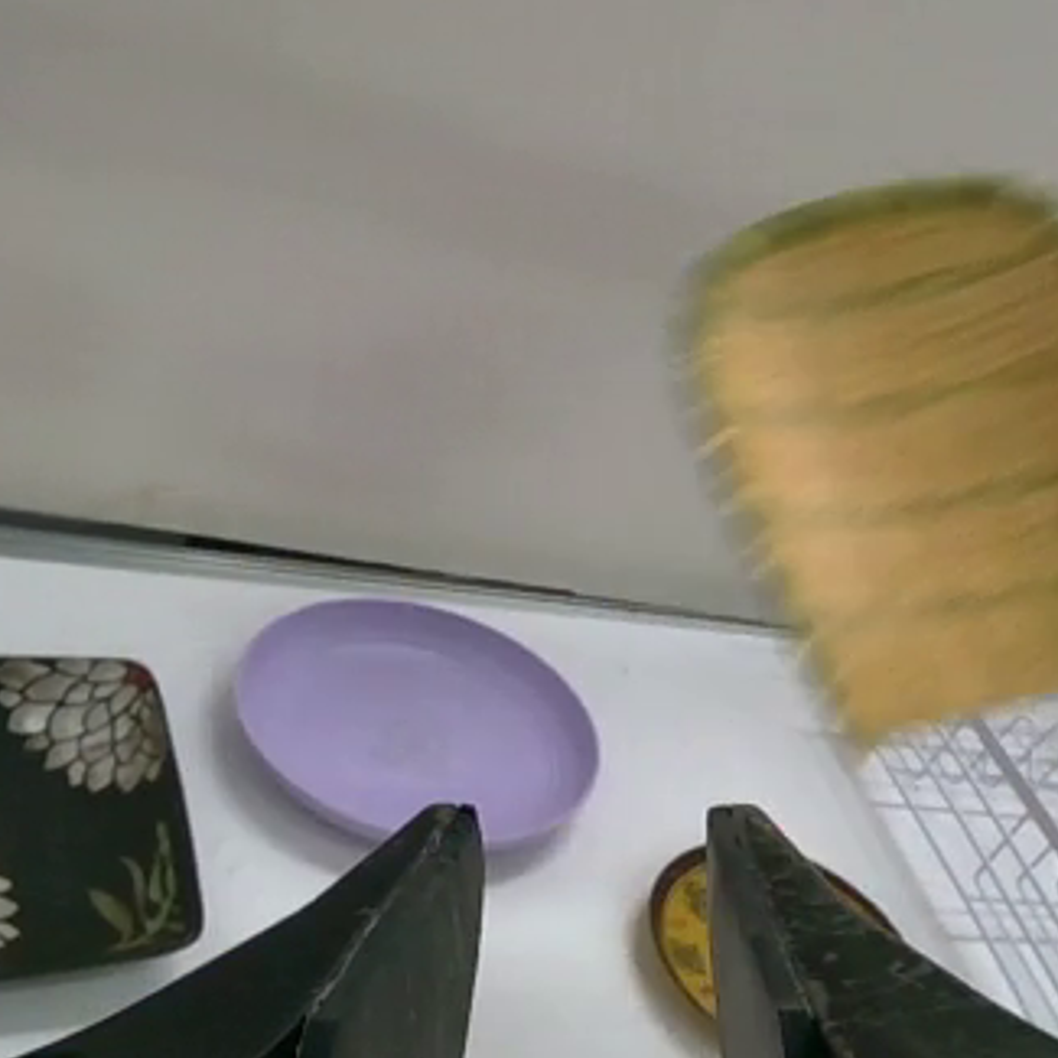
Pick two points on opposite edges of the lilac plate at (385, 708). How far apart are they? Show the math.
Real size: about 19.3 cm
Edge pixels: (240, 708), (594, 737)
Apparent size = sqrt((594 - 240)^2 + (737 - 708)^2) = 355 px
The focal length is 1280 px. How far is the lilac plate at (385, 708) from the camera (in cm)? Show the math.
Distance = focal length * real size / apparent size = 1280 * 19.3 / 355 = 69.6 cm
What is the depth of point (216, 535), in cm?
78.7
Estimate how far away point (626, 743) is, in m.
0.76
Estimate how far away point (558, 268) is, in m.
0.75
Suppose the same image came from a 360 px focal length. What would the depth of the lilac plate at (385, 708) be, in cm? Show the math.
Distance = focal length * real size / apparent size = 360 * 19.3 / 355 = 19.6 cm
